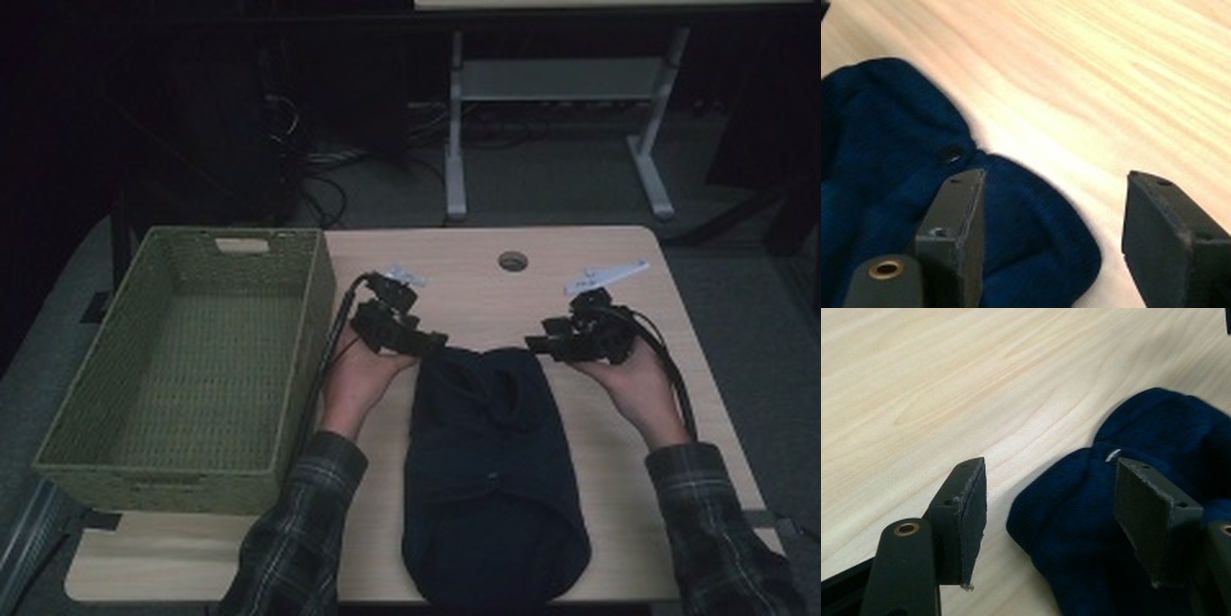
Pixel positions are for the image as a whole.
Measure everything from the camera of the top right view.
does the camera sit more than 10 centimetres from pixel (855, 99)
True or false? true
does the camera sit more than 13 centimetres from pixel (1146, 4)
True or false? true
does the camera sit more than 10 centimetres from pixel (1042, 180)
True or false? true
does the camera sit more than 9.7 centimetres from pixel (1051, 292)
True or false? true
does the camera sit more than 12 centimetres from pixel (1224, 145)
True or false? true
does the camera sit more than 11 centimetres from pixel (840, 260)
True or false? true
